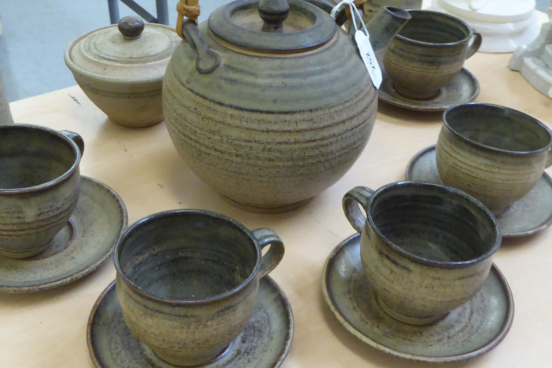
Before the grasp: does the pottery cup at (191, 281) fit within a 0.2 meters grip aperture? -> yes
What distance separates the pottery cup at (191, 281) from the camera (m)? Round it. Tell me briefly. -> Roughly 0.60 meters.
